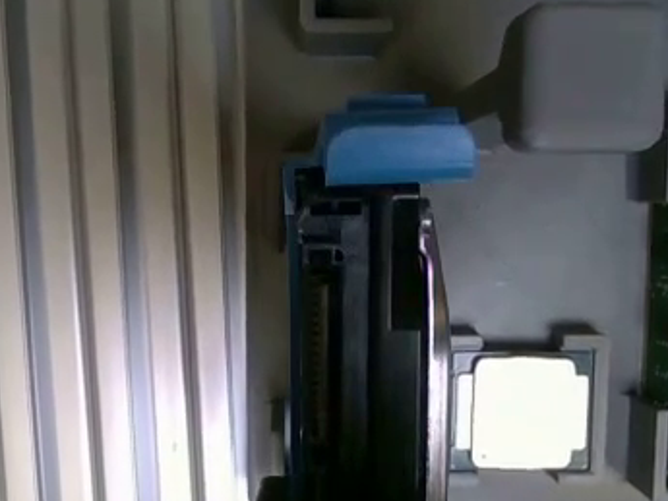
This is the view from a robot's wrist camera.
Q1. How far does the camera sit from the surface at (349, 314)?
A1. 126 mm.

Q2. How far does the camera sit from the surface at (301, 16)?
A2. 271 mm.

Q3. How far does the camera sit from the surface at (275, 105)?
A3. 300 mm.

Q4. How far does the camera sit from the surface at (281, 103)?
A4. 300 mm.

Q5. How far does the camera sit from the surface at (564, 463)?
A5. 307 mm.

